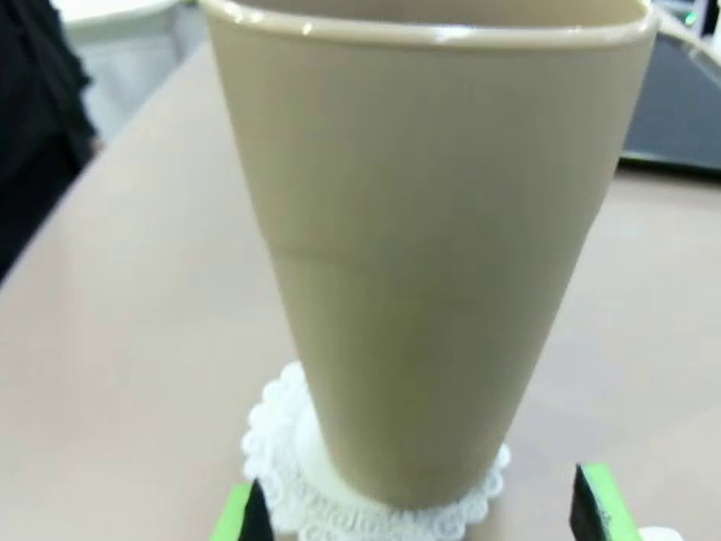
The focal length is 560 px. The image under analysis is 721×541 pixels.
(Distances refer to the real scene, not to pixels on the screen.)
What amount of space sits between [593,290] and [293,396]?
151 mm

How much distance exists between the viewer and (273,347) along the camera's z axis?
236mm

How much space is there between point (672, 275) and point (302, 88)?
0.255 m

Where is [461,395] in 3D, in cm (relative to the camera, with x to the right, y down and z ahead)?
(2.3, 2.9, 12.6)

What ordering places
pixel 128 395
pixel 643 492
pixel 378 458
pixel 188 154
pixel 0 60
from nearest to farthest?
pixel 378 458, pixel 643 492, pixel 128 395, pixel 188 154, pixel 0 60

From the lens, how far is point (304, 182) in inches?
3.61

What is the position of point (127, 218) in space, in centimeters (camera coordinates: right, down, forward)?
(-13.8, -3.2, 31.2)

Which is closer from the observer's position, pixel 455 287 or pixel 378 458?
pixel 455 287

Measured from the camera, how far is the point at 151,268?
27.7 cm

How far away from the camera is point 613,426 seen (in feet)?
0.655

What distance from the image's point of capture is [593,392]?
0.697 feet

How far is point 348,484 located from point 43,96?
499mm

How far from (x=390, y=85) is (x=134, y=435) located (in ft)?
0.604

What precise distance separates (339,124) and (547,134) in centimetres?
3.1

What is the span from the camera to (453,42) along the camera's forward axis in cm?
6.7

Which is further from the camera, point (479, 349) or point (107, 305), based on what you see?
point (107, 305)

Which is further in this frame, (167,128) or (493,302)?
(167,128)

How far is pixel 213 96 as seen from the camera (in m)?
0.437

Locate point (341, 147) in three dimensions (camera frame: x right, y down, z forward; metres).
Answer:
(-0.003, -0.018, 0.082)

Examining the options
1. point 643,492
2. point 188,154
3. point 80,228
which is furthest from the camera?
point 188,154

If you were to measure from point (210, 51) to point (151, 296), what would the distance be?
350 mm

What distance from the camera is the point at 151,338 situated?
0.242m

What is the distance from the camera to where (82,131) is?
0.593 meters
